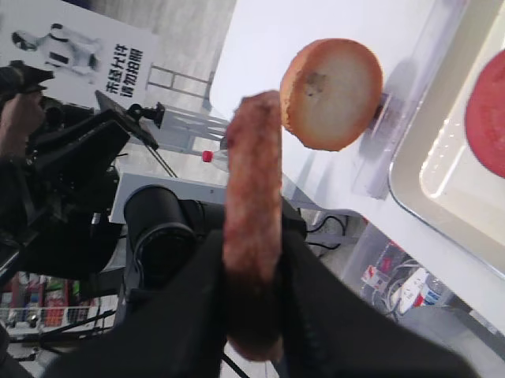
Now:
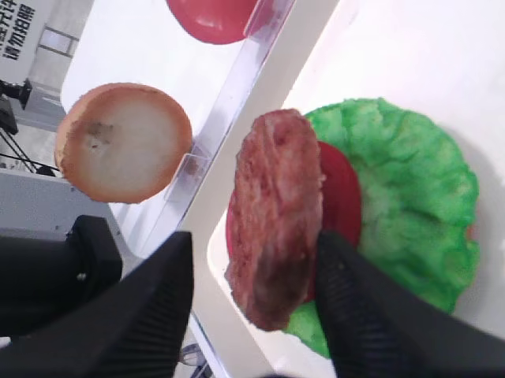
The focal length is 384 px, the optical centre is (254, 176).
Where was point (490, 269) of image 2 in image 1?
out of view
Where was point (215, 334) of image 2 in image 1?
[454, 238]
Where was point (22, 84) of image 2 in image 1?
[155, 107]
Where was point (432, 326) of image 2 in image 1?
on the gripper
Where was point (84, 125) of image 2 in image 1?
[305, 75]
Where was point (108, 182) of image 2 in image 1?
[317, 128]
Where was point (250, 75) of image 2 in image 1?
[442, 18]
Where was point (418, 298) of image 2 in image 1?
on the gripper
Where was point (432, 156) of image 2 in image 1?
out of view
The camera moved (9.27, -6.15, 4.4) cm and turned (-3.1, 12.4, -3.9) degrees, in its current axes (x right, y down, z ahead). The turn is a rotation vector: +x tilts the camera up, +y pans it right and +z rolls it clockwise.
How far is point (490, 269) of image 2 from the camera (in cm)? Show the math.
Match in image 1: out of view, so can't triangulate
Estimated depth ≈ 15.2 cm
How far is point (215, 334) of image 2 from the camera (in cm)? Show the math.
Match in image 1: (454, 238)
Lens distortion: small
Corrected for the turn = (454, 238) rotated by (3.1, -12.4, 3.9) degrees = (353, 222)
Parallax in x = 353 - 215 = 138 px
Pixels from centre = 353 - 254 = 99 px
Depth = (focal length × move right - pixels from centre × move ahead) / parallax = (384 × 9.27 - 99 × 4.4) / 138 = (3559.68 - 435.6) / 138 = 3124.08 / 138 = 22.6 cm
